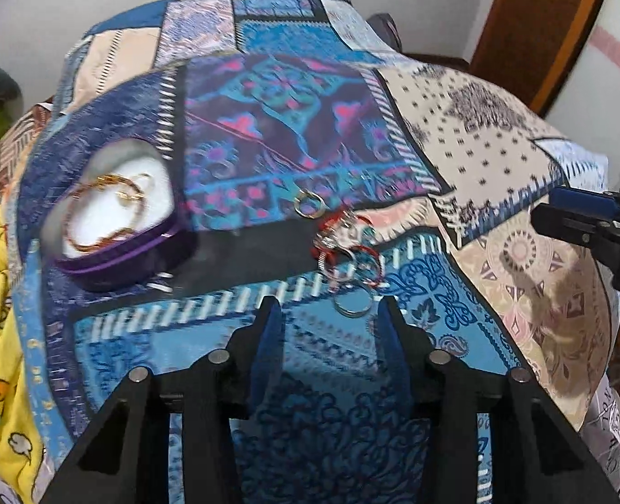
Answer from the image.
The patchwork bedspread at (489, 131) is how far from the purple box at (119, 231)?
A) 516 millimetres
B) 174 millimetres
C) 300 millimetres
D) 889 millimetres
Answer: C) 300 millimetres
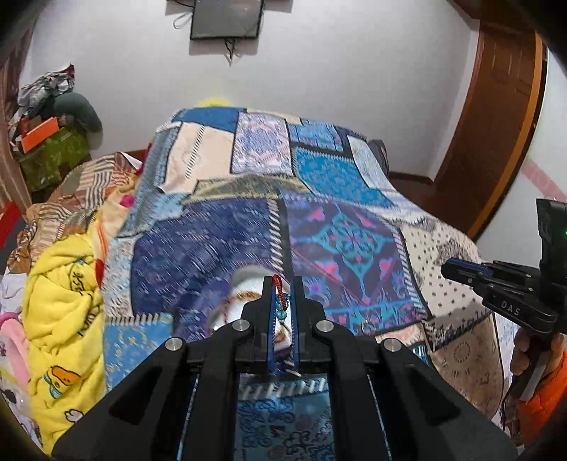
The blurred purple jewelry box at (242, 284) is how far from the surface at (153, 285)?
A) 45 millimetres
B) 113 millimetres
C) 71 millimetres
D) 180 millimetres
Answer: B) 113 millimetres
